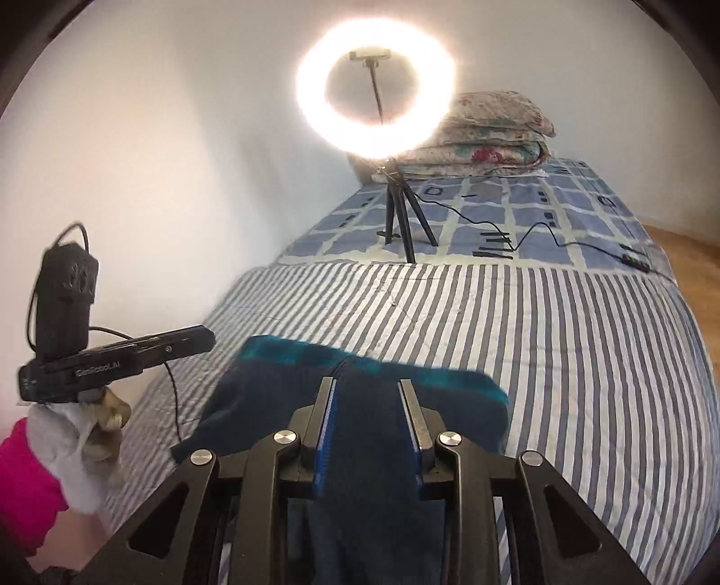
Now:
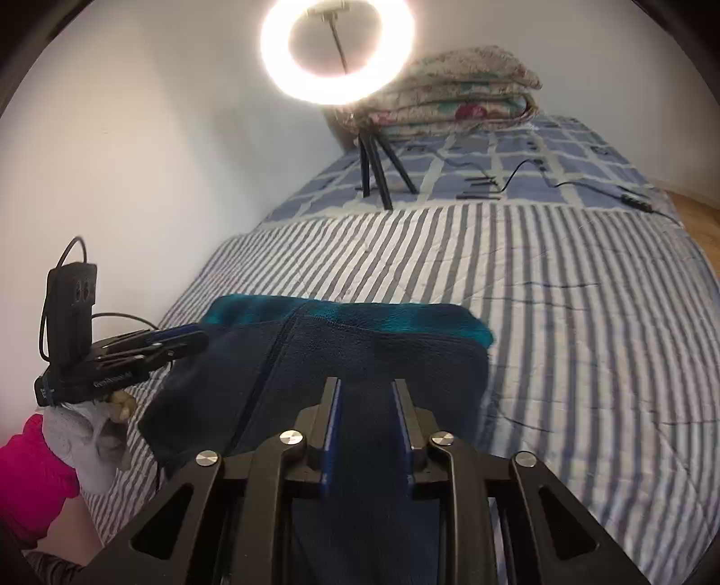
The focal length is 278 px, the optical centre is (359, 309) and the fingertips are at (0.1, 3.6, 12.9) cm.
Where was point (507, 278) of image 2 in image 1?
[516, 342]
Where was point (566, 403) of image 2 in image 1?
[556, 450]
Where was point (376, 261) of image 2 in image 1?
[402, 316]
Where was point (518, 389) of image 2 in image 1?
[519, 439]
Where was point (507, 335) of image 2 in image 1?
[514, 394]
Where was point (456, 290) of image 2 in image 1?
[473, 351]
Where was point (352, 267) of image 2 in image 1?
[381, 320]
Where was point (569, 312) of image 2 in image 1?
[565, 374]
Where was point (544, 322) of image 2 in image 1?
[544, 383]
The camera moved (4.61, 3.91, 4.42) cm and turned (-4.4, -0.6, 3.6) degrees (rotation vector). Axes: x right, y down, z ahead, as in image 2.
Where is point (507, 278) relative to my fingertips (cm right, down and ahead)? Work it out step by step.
In image 1: (516, 342)
Lens distortion: too large to triangulate
Depth ≈ 26.6 cm
Right of the camera ≈ 15.8 cm
Down from the camera ≈ -3.3 cm
From the fingertips = (right, down, depth) − fingertips = (15.8, -3.3, 26.6) − (0.1, 3.6, 12.9) = (15.7, -6.9, 13.7) cm
Would closing now pinch that exact spot? no
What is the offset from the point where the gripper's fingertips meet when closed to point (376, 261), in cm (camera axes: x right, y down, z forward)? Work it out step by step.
In image 1: (402, 316)
Lens distortion: small
Corrected for the turn = (402, 316) rotated by (4.4, 0.6, -3.6) degrees = (405, 292)
Parallax in y = 292 − 261 = 31 px
Pixels from centre = 292 − 309 = -17 px
Depth = (focal length × move down − pixels from centre × move ahead) ÷ parallax = (278 × 3.91 − (-17) × 4.42) ÷ 31 = (1086.98 − (-75.14)) ÷ 31 = 1162.12 ÷ 31 = 37.5 cm
Right of the camera = (x − centre x) × depth ÷ focal length = (376 − 359) × 37.5 ÷ 278 = 2.3 cm
Down from the camera = (y − centre y) × depth ÷ focal length = (261 − 309) × 37.5 ÷ 278 = -6.5 cm
From the fingertips = (right, down, depth) − fingertips = (2.3, -6.5, 37.5) − (0.1, 3.6, 12.9) = (2.2, -10.1, 24.6) cm
Would closing now pinch that exact spot? no
